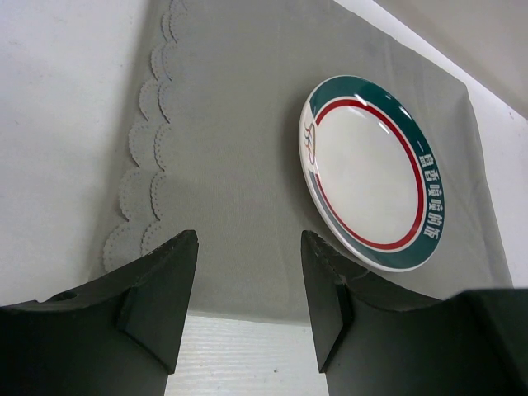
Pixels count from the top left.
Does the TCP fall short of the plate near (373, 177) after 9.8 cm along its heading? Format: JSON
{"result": true}

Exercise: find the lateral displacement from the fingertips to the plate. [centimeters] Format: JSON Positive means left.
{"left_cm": -11.5}

